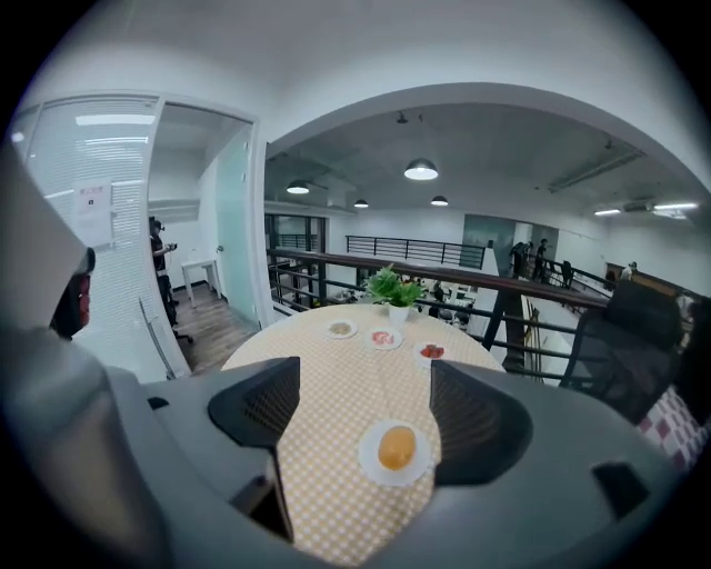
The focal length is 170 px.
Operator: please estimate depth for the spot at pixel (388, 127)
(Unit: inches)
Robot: 110.7 in
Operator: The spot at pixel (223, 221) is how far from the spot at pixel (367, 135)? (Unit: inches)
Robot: 141.0 in
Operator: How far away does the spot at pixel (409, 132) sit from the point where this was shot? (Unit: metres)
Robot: 2.917 m
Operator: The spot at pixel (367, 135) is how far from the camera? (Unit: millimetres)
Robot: 3160 mm
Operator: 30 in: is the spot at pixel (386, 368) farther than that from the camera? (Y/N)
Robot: N
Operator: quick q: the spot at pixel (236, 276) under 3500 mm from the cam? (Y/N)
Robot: Y
